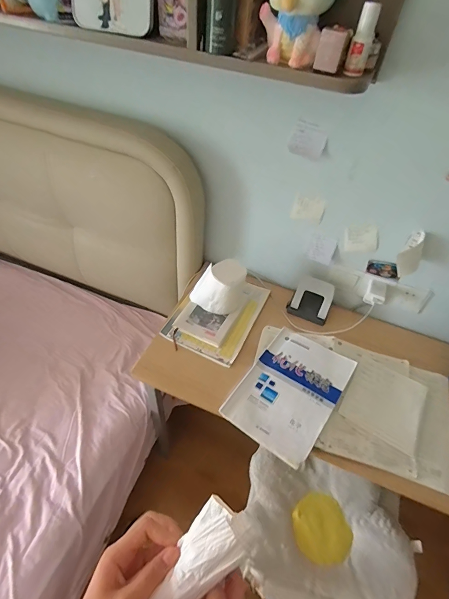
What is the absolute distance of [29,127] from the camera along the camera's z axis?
1.150 m

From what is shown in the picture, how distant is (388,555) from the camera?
857 millimetres

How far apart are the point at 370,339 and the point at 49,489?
3.160 feet

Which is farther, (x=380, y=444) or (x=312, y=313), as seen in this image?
(x=312, y=313)

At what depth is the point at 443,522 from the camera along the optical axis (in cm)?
131.7

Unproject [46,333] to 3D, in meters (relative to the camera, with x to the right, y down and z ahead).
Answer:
(-0.638, 0.121, 1.217)

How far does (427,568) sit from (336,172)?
5.025ft

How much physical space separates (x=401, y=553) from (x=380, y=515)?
93 millimetres

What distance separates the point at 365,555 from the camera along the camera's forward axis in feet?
2.904

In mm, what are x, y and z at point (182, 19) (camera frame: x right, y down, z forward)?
(-75, -492, 596)

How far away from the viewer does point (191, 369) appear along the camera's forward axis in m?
0.867

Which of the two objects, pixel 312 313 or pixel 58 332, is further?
pixel 58 332

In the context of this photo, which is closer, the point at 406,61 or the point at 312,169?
the point at 406,61

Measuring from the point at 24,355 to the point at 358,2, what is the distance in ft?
4.123

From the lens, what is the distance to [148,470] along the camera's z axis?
137.2 cm

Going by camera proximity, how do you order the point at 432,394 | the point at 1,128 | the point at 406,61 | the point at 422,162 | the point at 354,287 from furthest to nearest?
the point at 1,128 > the point at 354,287 > the point at 432,394 > the point at 422,162 > the point at 406,61

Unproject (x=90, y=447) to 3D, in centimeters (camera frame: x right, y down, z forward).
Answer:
(-37.7, 41.6, 95.4)

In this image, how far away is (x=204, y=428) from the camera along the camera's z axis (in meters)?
1.417

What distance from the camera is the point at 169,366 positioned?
0.871 meters

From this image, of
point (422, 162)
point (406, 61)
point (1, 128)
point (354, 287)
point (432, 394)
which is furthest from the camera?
point (1, 128)

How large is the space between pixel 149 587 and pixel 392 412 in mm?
675

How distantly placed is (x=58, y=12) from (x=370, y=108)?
63.6 cm

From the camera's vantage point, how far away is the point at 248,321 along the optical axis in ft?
3.134
